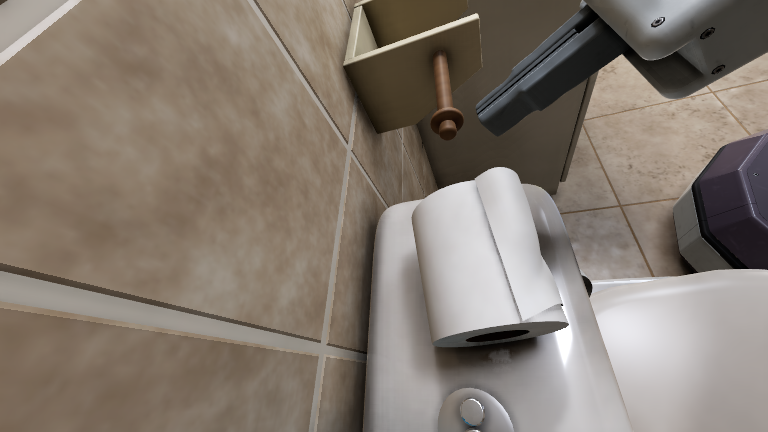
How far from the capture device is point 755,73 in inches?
38.38

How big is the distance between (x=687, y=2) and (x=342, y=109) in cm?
25.8

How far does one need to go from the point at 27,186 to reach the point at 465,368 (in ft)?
0.822

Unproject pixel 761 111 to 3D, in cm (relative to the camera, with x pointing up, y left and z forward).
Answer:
(34.0, -122.9, 90.9)

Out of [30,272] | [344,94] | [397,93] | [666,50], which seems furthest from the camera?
[397,93]

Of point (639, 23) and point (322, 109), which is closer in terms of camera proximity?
point (639, 23)

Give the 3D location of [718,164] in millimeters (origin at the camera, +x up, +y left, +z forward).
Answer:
(129, -837, 699)

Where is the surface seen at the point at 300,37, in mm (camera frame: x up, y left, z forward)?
(155, 73, 243)

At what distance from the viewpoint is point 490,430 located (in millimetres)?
192

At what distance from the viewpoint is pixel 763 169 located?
2.032 feet

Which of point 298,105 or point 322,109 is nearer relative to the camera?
point 298,105

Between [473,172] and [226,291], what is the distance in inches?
34.88

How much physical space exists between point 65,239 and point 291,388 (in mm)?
136

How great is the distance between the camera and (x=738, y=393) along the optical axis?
359mm

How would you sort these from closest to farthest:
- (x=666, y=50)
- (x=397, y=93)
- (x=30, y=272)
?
(x=30, y=272) → (x=666, y=50) → (x=397, y=93)

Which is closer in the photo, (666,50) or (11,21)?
(11,21)

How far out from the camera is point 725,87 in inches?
38.88

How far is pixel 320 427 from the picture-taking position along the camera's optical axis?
19.1cm

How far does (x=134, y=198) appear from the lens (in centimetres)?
10.7

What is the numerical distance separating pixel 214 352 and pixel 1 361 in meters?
0.064

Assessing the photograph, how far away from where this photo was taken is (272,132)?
18.9cm

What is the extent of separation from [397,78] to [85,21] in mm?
278

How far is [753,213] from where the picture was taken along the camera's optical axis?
58.9cm
